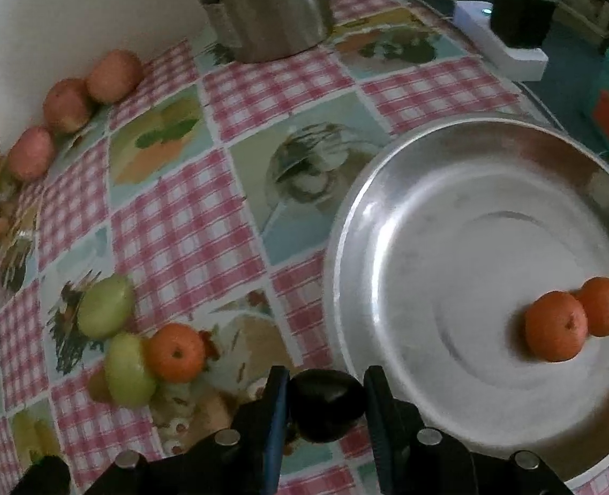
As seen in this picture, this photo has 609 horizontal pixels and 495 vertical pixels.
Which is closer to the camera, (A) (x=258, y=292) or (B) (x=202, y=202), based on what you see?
(A) (x=258, y=292)

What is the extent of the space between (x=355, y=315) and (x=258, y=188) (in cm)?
12.1

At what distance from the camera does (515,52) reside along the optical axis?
0.697ft

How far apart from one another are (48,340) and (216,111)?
0.274m

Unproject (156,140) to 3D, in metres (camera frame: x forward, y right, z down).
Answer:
(0.289, -0.145, -0.109)

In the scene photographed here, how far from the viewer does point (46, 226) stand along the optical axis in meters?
0.297

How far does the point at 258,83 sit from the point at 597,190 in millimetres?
296

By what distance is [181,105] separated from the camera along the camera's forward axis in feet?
0.989

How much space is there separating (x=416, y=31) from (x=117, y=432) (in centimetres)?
45.7

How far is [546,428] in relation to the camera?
5.23 inches

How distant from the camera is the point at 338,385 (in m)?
0.103

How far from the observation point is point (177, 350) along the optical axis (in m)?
0.177

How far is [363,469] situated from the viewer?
0.503ft

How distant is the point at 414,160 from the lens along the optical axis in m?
0.193

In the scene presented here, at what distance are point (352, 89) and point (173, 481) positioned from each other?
28.2 centimetres

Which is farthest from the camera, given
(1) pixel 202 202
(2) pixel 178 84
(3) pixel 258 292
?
(2) pixel 178 84

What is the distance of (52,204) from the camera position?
0.308 metres

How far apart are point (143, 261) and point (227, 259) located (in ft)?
0.255

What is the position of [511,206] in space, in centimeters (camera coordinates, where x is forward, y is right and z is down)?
(19.0, 13.9, -3.2)

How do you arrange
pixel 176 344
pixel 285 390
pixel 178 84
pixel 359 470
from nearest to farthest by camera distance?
pixel 285 390, pixel 359 470, pixel 176 344, pixel 178 84

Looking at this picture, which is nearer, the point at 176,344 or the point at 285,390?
the point at 285,390

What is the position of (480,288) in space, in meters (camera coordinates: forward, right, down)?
(0.177, 0.106, 0.022)

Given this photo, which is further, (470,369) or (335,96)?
(335,96)
